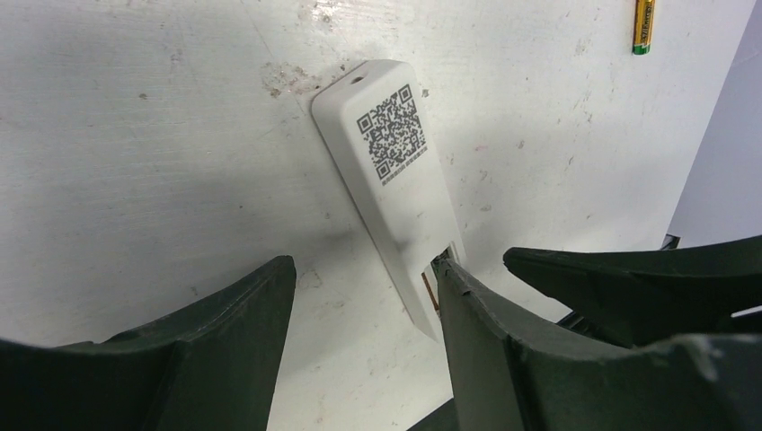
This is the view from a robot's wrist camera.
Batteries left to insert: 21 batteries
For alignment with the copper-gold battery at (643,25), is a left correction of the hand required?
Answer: Nope.
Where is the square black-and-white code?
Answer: On the white device
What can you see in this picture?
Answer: A white device, a battery and dark gripper fingers are in view over a scuffed pale surface.
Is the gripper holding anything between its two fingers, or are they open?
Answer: They look open, not gripping anything
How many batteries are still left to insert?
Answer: 21 batteries
